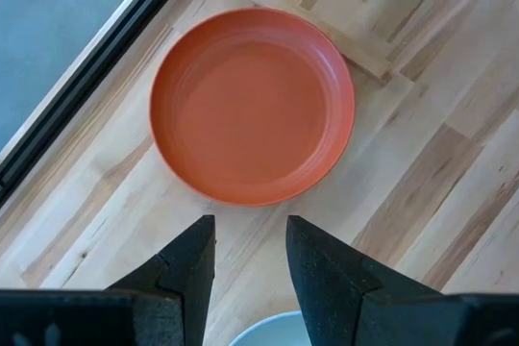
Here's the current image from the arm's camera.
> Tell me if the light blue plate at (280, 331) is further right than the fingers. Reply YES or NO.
YES
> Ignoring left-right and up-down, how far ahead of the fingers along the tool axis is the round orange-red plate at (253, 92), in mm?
Around 239 mm
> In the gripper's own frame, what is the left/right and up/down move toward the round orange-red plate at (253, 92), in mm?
Right: 17 mm / up: 26 mm
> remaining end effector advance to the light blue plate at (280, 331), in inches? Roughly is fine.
Around 5 in
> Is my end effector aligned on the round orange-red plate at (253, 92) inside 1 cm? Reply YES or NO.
NO
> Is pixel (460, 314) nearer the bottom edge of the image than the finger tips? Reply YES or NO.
YES
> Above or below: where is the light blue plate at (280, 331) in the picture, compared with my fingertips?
Below
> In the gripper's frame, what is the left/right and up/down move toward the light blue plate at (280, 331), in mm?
Right: 39 mm / down: 177 mm
